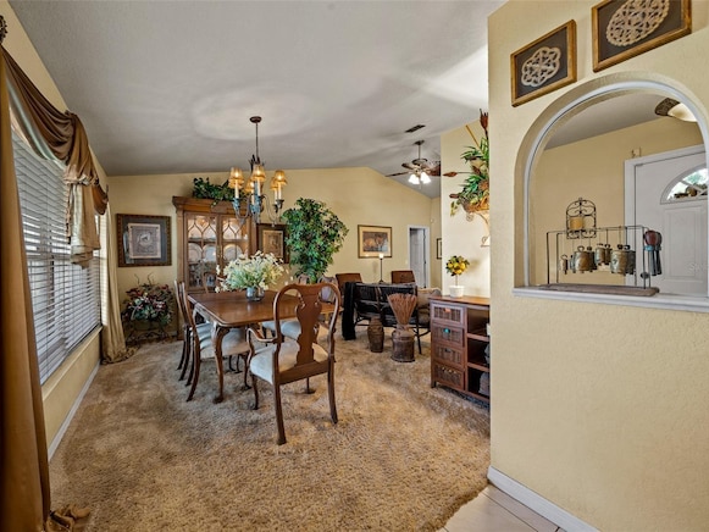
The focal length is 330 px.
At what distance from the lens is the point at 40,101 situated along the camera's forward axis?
5.00 feet

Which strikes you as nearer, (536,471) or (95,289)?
(536,471)

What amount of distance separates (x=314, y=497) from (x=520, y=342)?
4.19 ft

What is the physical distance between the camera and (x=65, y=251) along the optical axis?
2.59 metres

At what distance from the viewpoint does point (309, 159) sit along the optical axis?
5336mm

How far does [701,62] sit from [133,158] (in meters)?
4.65

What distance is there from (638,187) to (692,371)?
8.93 ft

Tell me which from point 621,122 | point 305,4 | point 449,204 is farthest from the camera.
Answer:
point 449,204

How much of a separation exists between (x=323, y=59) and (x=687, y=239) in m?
3.27

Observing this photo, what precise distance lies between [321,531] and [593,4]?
2.47 meters

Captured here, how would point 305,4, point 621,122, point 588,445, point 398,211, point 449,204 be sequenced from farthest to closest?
1. point 398,211
2. point 449,204
3. point 621,122
4. point 305,4
5. point 588,445

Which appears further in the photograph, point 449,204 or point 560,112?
point 449,204

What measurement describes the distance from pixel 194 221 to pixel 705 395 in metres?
5.19

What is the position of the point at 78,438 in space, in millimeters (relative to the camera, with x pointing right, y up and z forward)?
(-1818, -1136, 2131)

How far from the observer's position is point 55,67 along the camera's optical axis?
6.55ft

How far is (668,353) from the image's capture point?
1.23 metres

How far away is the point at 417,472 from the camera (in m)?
1.85

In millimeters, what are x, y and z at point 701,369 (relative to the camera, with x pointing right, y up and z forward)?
(1156, -345, 1162)

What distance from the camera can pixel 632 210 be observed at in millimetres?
3230

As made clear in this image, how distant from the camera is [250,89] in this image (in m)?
2.69

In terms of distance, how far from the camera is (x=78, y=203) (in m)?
2.36

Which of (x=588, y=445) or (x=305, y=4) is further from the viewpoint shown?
(x=305, y=4)

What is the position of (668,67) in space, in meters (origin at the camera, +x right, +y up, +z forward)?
(1.09, 0.69, 1.21)
